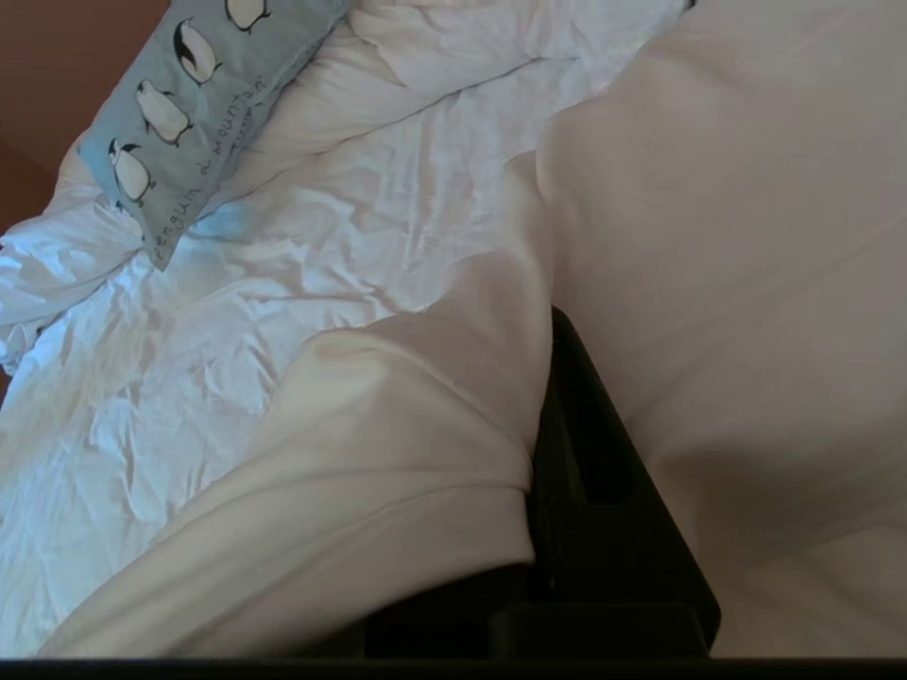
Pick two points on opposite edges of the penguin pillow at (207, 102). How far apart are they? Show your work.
Real size ≈ 23.3 cm
Edge pixels: (139, 53), (254, 135)
Size in pixels = √((254 − 139)² + (135 − 53)²) = 141 px
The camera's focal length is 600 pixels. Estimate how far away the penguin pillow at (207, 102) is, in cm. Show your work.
Depth = focal length × real size ÷ size in pixels = 600 × 23.3 ÷ 141 = 99.1 cm
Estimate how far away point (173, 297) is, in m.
1.138
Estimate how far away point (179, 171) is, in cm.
103.9
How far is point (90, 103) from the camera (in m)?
2.345
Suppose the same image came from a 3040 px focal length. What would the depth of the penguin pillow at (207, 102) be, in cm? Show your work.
Depth = focal length × real size ÷ size in pixels = 3040 × 23.3 ÷ 141 = 502.4 cm
